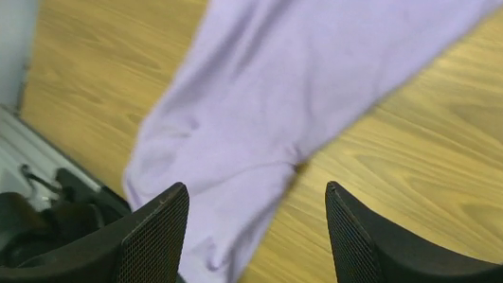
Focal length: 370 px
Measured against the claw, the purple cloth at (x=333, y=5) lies right.
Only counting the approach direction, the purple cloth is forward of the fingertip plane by 20.7 centimetres.
